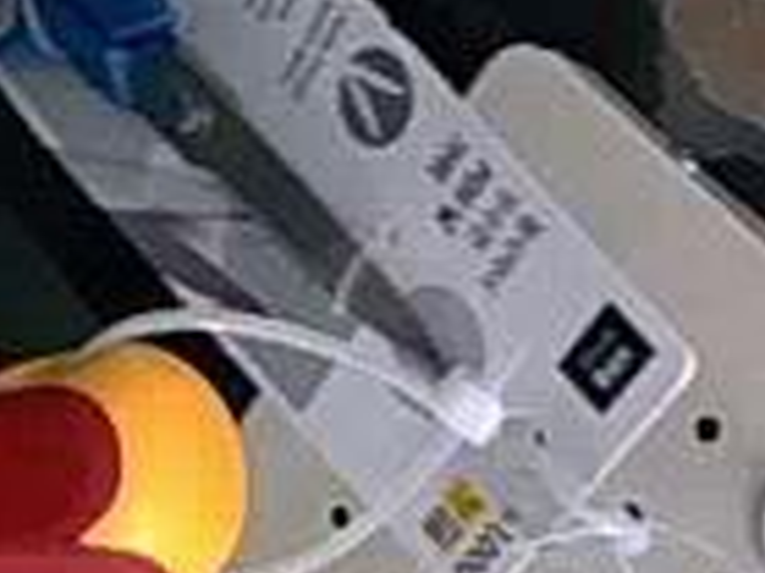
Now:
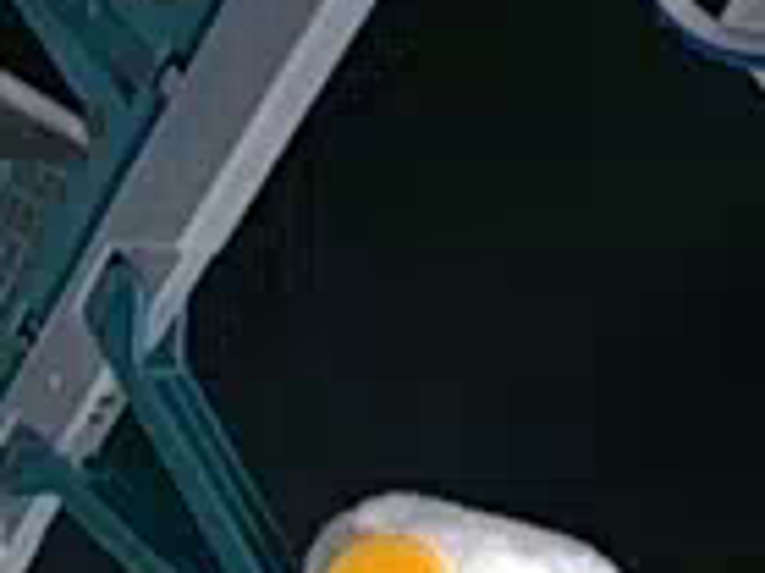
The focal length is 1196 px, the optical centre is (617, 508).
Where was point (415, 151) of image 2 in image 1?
out of view
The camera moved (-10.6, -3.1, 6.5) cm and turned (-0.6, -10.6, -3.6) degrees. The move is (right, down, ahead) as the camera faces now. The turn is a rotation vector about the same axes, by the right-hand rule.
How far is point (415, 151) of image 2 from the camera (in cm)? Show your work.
Same point in image 1: out of view, so can't triangulate
Depth ≈ 35.5 cm
